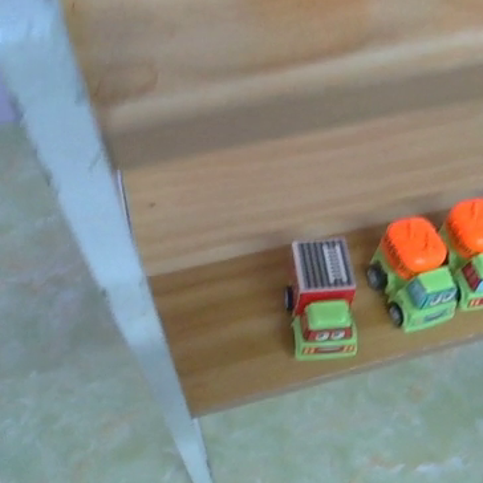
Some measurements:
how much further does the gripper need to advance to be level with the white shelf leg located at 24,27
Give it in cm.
1.4 cm
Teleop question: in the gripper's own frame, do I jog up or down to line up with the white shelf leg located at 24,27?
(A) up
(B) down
(A) up
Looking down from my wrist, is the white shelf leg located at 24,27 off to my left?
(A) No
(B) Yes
(B) Yes
